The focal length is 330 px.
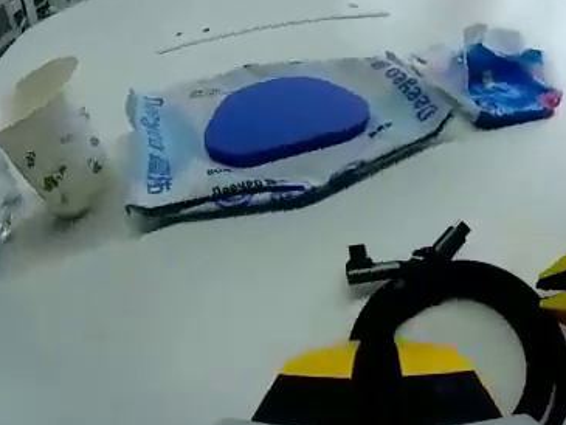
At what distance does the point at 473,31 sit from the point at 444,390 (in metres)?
0.264

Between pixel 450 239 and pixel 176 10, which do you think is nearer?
pixel 450 239

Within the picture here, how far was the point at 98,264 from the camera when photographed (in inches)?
6.43

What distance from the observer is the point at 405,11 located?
14.56 inches

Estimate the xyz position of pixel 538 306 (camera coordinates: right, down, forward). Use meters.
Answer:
(0.119, 0.048, 0.117)

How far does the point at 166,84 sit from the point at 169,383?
0.240 meters

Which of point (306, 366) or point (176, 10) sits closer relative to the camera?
point (306, 366)

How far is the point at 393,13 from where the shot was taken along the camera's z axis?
1.192ft

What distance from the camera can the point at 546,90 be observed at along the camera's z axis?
0.225 metres

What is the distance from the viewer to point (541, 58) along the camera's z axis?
22.4 centimetres

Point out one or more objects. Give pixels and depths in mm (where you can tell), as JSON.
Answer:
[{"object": "paper cup", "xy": [55, 140]}, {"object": "coiled black cable", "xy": [465, 334]}, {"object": "blue-padded plastic bag", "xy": [279, 132], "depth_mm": 198}, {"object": "small blue packet", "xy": [504, 82], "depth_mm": 234}]

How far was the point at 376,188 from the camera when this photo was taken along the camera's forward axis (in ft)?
0.599

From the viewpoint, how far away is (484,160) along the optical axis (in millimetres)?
192

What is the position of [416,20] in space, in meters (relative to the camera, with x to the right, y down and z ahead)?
(0.160, -0.252, 0.348)

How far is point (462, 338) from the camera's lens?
0.126 m

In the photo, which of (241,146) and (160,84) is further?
(160,84)

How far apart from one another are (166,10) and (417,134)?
0.436 metres

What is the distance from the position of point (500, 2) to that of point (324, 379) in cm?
76.1
